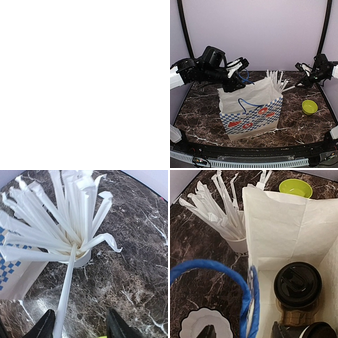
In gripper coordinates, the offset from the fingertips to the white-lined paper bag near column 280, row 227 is 0.05 m right, 0.03 m up and 0.15 m forward.
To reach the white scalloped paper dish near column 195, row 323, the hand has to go left.
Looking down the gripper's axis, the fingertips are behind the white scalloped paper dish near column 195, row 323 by 0.18 m.
